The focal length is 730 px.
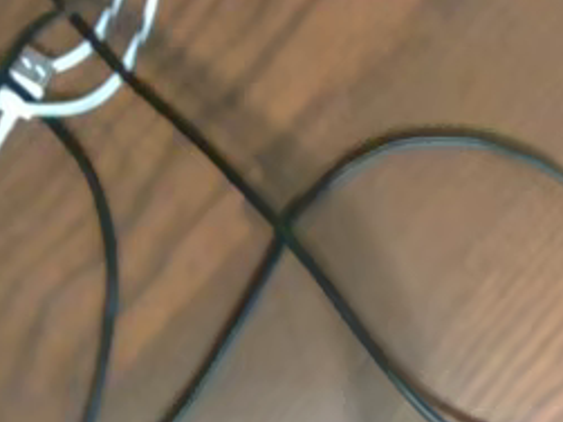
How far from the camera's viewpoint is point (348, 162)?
0.322 m

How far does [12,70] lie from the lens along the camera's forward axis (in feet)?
1.036

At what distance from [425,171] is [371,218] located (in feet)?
0.106

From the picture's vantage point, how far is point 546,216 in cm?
32.8

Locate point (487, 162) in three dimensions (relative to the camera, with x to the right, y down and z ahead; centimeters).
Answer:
(9.3, -2.1, 32.8)

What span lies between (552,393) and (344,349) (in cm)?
9.8

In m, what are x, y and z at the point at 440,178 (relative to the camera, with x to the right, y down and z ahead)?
(0.072, -0.014, 0.326)

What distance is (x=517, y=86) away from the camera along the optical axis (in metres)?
0.332

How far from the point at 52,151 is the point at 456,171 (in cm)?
17.6

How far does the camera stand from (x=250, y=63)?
0.324 metres

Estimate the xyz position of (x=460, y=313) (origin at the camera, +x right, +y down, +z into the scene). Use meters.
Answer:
(0.081, 0.046, 0.321)

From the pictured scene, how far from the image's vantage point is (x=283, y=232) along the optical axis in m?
0.318

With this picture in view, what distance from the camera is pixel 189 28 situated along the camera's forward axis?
324 mm

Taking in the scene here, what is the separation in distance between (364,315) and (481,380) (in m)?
0.061

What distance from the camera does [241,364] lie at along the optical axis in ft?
1.024

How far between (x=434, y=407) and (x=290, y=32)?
6.98 inches

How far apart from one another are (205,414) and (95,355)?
2.08 inches

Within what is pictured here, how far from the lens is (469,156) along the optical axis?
327 millimetres
